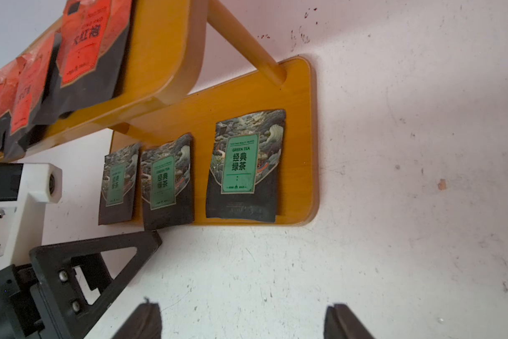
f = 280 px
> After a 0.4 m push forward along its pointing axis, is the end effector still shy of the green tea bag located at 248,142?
nope
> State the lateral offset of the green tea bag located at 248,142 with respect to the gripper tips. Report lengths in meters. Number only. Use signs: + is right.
-0.001
